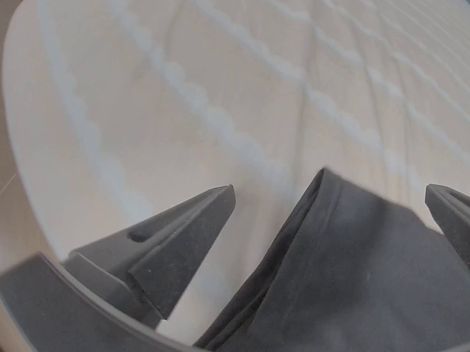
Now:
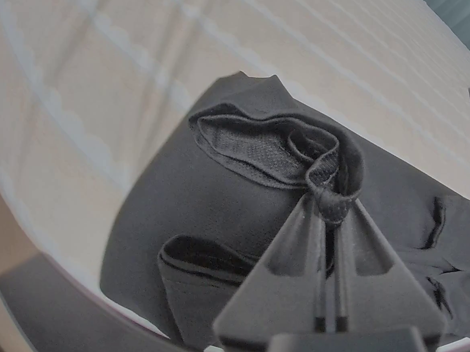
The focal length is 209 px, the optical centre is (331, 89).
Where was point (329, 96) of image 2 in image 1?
out of view
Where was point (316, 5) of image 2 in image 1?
[467, 105]
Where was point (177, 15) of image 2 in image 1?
[386, 171]
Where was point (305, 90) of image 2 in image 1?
out of view
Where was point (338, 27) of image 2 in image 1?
out of view
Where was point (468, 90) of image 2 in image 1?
out of view
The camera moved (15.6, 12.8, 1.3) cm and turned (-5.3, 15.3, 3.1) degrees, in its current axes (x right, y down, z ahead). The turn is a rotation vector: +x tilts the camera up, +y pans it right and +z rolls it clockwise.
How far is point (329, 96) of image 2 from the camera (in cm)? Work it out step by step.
Match in image 1: out of view, so can't triangulate
Estimated depth ≈ 23.7 cm
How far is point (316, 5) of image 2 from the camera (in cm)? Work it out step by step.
Match in image 1: (467, 105)
Lens distortion: too large to triangulate
Estimated depth ≈ 33.3 cm
